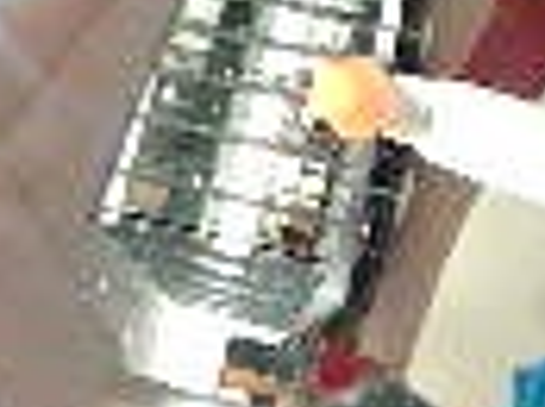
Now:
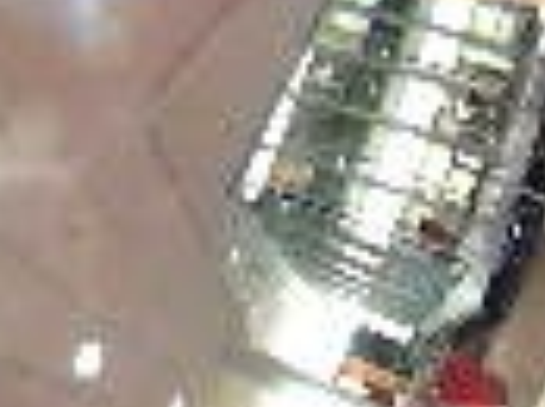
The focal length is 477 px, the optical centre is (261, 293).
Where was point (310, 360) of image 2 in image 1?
[189, 377]
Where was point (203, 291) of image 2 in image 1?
[76, 324]
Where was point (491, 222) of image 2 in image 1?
[344, 222]
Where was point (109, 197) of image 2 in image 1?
out of view
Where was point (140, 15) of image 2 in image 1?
out of view
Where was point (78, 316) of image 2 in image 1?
out of view
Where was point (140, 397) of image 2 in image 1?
out of view
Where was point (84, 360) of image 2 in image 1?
out of view
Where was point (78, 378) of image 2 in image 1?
out of view
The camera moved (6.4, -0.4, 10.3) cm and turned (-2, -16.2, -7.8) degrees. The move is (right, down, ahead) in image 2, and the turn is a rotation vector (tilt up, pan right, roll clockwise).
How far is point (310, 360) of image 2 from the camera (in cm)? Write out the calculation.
Match in image 1: (189, 377)
Lens distortion: small
With the camera's turn undone = (189, 377) rotated by (2, 16.2, 7.8) degrees = (315, 358)
Parallax in x = 315 - 310 = 5 px, too small to triangulate
Depth by eye ~ 551.5 cm
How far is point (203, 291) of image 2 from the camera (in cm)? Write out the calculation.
Match in image 1: (76, 324)
Lens distortion: too large to triangulate
Depth by eye ~ 433.6 cm
